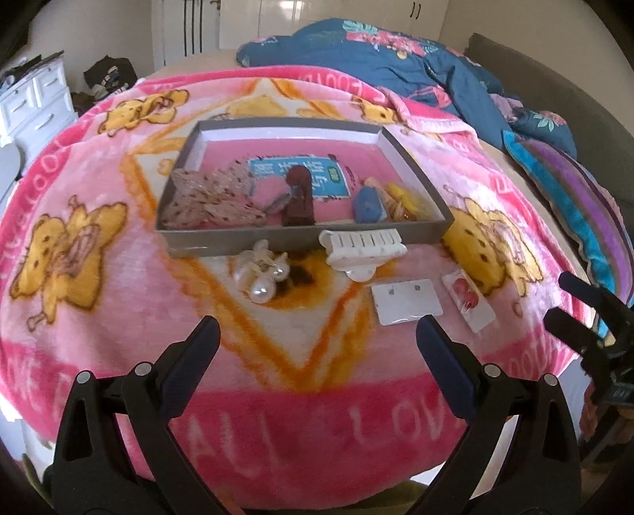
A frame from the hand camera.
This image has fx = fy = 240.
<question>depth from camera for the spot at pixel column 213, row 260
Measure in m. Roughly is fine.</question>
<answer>0.21 meters.</answer>
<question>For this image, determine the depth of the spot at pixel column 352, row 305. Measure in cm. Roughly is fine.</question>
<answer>20 centimeters.</answer>
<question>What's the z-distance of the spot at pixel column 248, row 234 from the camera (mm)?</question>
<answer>195 millimeters.</answer>
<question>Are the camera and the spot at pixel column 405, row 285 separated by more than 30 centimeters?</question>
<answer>No.</answer>
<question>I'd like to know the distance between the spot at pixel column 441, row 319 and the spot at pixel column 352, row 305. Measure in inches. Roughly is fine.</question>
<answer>3 inches.</answer>
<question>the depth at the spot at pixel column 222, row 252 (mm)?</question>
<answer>211 millimeters.</answer>
